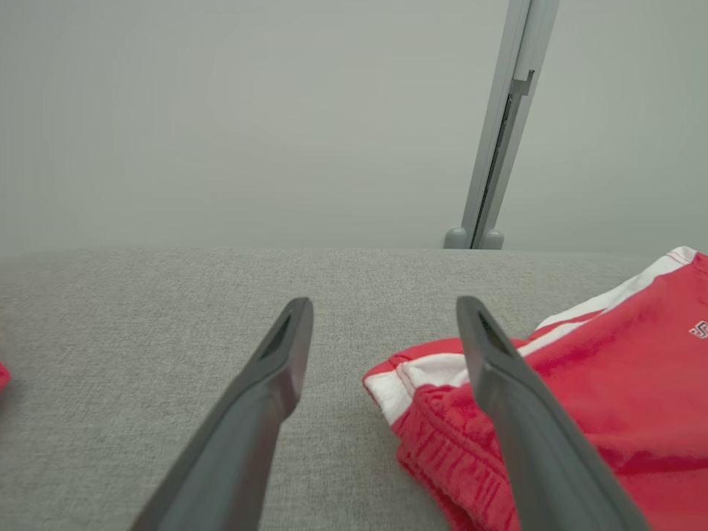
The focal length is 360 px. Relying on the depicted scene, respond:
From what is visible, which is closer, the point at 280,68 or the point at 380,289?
the point at 380,289

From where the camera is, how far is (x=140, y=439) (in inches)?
6.32

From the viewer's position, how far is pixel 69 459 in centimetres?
15.3

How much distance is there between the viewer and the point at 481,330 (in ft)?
0.287

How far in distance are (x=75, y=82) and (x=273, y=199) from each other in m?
0.304

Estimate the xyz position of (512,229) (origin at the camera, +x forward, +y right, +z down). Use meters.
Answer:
(0.666, 0.303, -0.069)

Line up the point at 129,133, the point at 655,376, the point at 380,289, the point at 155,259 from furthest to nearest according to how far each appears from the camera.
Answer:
the point at 129,133, the point at 155,259, the point at 380,289, the point at 655,376

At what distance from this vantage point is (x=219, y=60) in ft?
1.713

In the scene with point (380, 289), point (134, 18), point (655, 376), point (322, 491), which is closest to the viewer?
point (322, 491)

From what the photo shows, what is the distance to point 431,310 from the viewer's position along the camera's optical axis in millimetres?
242

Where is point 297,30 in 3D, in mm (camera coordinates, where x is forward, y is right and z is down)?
(504, -75, -315)

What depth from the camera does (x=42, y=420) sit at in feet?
0.558

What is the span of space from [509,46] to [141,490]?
63.0 centimetres

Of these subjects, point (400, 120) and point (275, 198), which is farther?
point (275, 198)

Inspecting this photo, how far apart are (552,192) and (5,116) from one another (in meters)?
0.864

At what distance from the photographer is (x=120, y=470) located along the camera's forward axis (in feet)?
0.489

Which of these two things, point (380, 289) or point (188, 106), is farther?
point (188, 106)

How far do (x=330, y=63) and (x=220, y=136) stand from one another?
196mm

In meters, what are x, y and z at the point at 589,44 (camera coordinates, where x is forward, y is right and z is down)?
(0.501, 0.345, -0.327)

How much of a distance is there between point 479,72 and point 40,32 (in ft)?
1.949

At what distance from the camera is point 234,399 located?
0.072 meters

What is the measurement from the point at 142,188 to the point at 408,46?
1.525 ft

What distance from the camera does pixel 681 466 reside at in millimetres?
137
